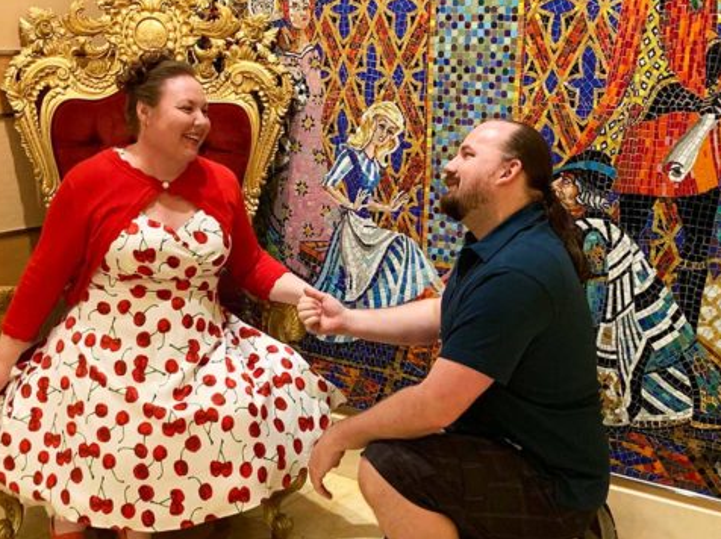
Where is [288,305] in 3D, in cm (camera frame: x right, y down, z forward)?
(-20, 10, 275)

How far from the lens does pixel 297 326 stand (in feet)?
9.01

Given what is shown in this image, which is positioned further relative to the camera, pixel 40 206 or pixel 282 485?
pixel 40 206

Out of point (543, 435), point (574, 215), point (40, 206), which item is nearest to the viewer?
point (543, 435)

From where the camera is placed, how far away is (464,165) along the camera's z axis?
2.19 metres

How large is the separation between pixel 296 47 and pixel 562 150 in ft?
3.07

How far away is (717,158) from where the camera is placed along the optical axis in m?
2.36

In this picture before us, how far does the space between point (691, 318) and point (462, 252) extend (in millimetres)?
656

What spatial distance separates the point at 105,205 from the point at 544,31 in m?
1.19

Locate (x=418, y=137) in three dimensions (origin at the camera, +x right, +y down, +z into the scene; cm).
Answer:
(17, -38, 282)

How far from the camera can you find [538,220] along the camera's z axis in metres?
2.17

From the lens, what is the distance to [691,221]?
7.90 ft

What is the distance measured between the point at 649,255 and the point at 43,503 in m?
1.64

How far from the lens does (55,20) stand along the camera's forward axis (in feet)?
9.57

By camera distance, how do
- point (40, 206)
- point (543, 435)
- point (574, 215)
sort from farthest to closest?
point (40, 206)
point (574, 215)
point (543, 435)

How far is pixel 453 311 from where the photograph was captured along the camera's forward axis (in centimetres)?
216

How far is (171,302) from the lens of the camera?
2492 mm

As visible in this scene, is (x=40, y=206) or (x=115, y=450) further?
(x=40, y=206)

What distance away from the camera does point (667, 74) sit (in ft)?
7.86

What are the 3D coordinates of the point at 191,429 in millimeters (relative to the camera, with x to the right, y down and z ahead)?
(-402, 381, 2358)

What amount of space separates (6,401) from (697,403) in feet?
5.72

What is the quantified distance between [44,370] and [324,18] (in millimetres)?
1290
